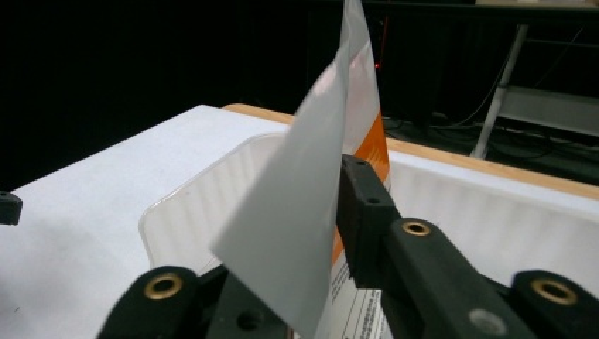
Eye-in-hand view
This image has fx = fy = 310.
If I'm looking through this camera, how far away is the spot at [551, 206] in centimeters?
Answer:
16.7
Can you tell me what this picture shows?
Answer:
A black robotic gripper is holding a white and orange packet above a white tabletop with pale ribbed plastic containers on it.
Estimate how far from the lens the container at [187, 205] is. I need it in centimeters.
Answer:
19.8
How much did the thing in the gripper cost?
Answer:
Can't tell from the photo.
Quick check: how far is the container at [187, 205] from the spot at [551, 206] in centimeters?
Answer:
21.3
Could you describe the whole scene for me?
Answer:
In the foreground, black gripper parts with brass-coloured rings hold up a thin, glossy packet that is white with some orange. Behind it are pale, ribbed plastic containers on a white table with a wood-coloured edge. The background is mostly dark, with a metal leg or frame and some cables at the right.
